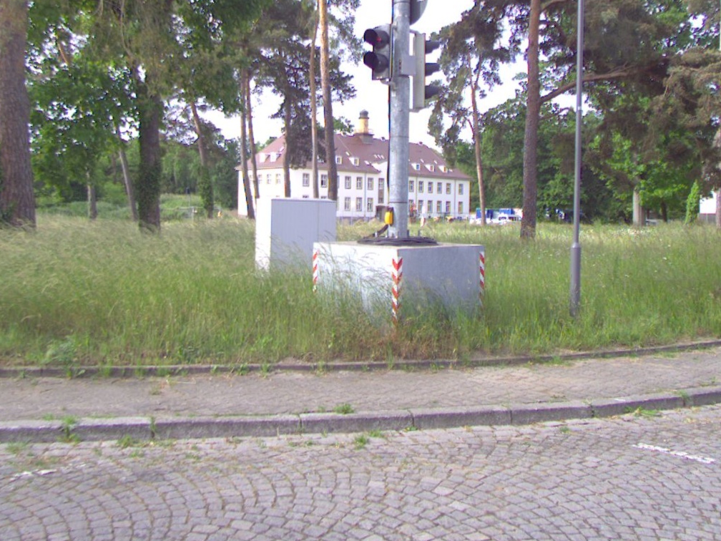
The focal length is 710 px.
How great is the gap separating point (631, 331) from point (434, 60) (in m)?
3.68

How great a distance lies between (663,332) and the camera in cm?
843

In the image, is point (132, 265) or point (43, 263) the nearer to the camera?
point (43, 263)

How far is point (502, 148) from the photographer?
7464 cm

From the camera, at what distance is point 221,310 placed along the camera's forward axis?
732cm

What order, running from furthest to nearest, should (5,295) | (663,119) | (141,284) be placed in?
(663,119) → (141,284) → (5,295)

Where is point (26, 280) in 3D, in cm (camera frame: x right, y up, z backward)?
(-320, -10, -661)

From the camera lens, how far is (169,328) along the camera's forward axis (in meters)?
6.86

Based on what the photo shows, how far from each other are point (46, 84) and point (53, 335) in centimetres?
1188

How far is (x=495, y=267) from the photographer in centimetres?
995

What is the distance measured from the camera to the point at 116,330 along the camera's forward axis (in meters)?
6.71

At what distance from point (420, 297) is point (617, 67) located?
16316 millimetres

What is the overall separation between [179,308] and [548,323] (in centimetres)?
410

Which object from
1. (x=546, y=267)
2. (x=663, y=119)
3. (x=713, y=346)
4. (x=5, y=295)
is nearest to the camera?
(x=5, y=295)

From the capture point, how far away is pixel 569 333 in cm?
792

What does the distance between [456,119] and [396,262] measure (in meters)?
68.9

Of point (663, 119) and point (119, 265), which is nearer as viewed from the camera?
point (119, 265)

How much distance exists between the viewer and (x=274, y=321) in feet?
23.6

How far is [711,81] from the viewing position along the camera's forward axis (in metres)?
17.6

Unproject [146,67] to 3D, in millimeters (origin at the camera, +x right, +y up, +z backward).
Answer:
(-3063, 2787, -9768)

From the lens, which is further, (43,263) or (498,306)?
(498,306)

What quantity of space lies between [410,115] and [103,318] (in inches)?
158

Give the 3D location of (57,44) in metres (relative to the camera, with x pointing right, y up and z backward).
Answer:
(-3.91, 2.80, -8.72)
